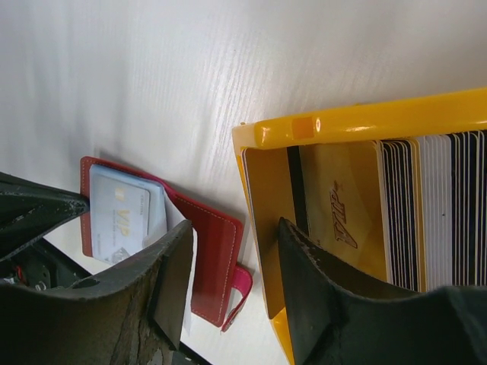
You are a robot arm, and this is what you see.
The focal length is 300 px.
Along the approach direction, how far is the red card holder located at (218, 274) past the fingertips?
0.014 metres

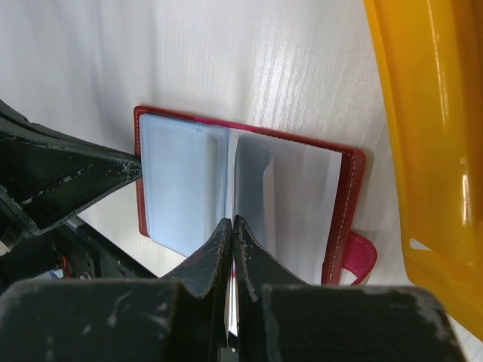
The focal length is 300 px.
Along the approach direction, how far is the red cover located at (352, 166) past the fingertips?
0.012 metres

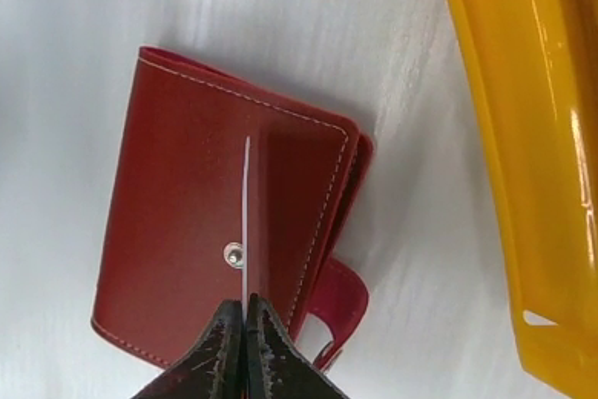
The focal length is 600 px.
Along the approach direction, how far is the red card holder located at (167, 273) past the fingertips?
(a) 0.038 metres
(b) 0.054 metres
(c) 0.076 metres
a

